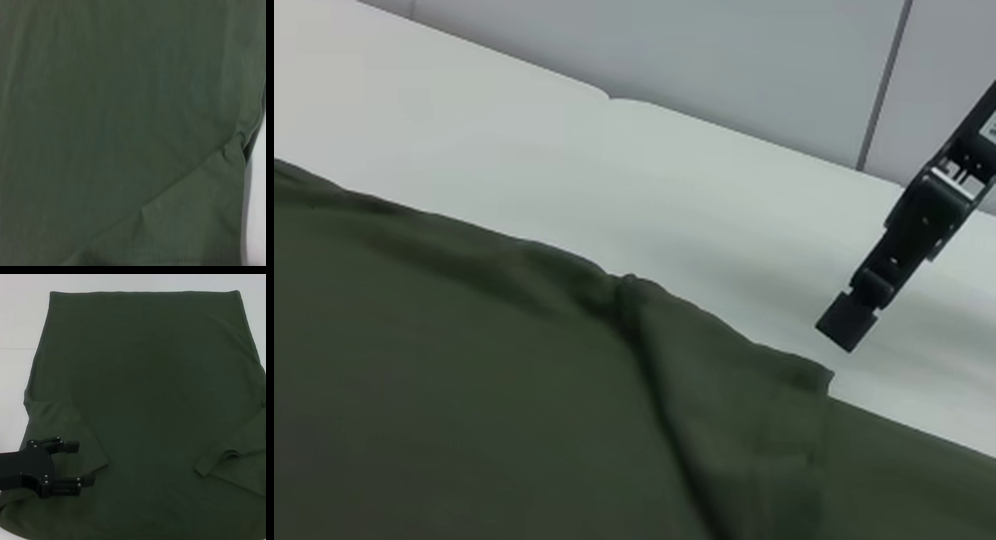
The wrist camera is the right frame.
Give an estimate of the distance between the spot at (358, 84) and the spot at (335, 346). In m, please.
0.361 meters or so.

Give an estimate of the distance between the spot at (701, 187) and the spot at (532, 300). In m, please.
0.241 meters or so.

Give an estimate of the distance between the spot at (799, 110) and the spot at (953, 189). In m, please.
0.406 meters or so.

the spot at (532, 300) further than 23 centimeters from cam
Yes

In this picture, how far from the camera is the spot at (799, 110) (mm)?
About 896 millimeters from the camera.

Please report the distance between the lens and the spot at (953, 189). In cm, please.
The depth is 49.9 centimeters.

